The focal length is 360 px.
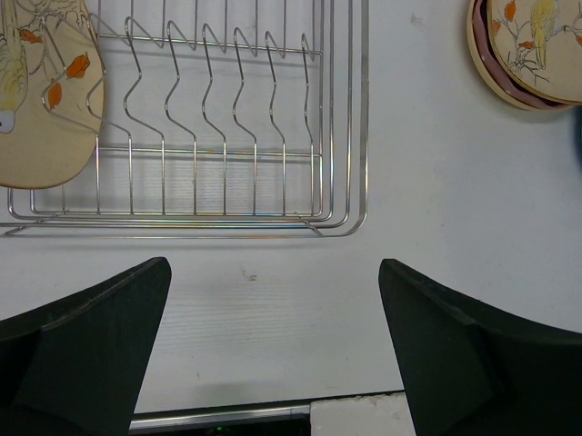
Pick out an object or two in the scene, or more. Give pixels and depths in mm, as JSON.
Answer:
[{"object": "dish rack", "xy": [227, 136], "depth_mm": 379}]

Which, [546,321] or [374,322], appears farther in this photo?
[546,321]

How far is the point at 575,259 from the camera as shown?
1.484 ft

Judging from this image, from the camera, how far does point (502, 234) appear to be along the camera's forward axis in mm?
435

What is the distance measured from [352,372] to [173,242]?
24.6 cm

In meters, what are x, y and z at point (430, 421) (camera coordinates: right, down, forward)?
(0.040, 0.055, 0.098)

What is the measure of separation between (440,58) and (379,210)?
0.652 ft

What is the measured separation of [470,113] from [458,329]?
0.423m

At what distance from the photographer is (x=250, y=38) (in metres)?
0.382

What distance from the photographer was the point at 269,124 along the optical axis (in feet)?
1.270

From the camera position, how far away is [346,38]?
40.2 centimetres

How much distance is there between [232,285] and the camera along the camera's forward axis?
14.98 inches

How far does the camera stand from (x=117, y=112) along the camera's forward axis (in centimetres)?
35.9

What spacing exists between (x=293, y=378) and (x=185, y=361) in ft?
0.389

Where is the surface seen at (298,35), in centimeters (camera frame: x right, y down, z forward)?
(1.3, -20.9, 39.3)

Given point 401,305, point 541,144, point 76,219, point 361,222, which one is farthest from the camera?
point 541,144

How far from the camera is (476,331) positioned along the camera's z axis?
0.244 feet

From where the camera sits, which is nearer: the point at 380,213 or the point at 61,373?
the point at 61,373
